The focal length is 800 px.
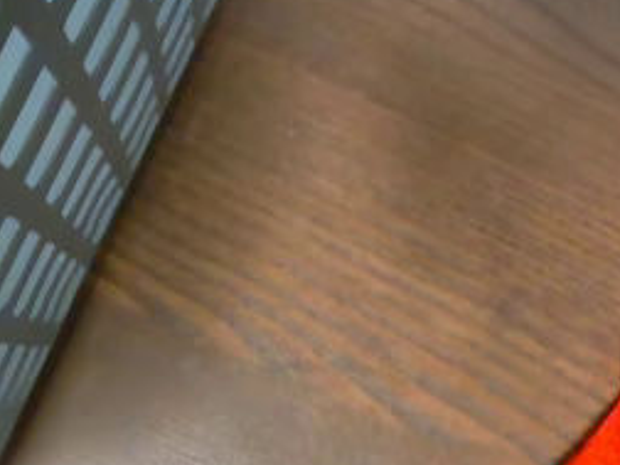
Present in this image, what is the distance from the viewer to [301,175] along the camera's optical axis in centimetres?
39.5

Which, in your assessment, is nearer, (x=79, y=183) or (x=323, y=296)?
(x=79, y=183)

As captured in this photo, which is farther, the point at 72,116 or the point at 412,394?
the point at 412,394

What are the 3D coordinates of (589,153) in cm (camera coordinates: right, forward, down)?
(13.8, 40.0, -3.8)

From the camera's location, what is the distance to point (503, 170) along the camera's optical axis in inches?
15.64

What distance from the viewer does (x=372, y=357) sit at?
37.8cm

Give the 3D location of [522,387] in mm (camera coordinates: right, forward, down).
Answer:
(102, 376, 74)

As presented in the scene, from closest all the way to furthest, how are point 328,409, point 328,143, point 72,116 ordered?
point 72,116
point 328,409
point 328,143

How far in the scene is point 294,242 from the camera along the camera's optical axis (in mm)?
389

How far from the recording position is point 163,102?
1.131 ft

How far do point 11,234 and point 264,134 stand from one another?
18.9 cm

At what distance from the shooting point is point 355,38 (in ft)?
1.346

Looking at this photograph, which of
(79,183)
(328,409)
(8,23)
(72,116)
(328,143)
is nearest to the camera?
(8,23)

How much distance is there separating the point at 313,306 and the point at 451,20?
0.527ft

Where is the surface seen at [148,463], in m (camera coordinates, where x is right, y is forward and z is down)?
(-0.075, 0.366, 0.108)

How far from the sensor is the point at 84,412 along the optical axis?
37.1 centimetres

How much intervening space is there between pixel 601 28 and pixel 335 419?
238 millimetres

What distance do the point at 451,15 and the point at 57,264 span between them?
0.237 m

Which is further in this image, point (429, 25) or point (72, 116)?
point (429, 25)

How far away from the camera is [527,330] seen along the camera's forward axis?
0.381 metres

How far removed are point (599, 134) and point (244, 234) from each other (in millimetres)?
183

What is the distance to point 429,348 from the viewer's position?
1.243 feet

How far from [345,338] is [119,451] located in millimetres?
119
